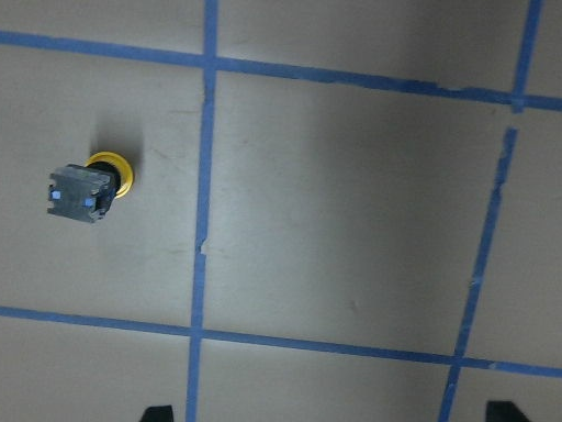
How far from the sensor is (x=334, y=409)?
0.483 meters

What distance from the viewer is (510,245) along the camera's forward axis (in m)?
0.434

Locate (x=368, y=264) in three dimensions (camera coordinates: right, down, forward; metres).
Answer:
(0.076, 0.046, 0.442)

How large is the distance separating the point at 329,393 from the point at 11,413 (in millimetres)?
311

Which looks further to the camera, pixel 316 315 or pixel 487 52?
pixel 316 315

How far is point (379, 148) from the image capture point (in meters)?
0.414

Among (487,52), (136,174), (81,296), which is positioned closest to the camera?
(487,52)

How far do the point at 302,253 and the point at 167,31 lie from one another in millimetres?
207

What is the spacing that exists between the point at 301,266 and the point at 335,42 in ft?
0.609

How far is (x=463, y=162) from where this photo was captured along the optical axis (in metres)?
0.415

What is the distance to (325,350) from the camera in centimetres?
46.7

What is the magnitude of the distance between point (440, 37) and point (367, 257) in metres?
0.185

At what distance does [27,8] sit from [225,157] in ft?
0.603

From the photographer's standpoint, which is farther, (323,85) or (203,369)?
(203,369)

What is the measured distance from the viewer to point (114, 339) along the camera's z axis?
46.7 centimetres

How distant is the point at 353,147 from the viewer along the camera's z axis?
0.414 meters

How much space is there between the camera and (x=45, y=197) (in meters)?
0.431

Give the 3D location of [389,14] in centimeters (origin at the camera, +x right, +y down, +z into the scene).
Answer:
(8.1, -14.7, 38.6)

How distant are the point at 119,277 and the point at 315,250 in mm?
175

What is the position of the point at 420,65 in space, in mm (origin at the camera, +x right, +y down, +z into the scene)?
(108, -112, 396)

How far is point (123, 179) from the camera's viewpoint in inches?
16.27

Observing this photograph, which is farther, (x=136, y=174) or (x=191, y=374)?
(x=191, y=374)

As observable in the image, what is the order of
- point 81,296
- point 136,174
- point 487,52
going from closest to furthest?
point 487,52, point 136,174, point 81,296
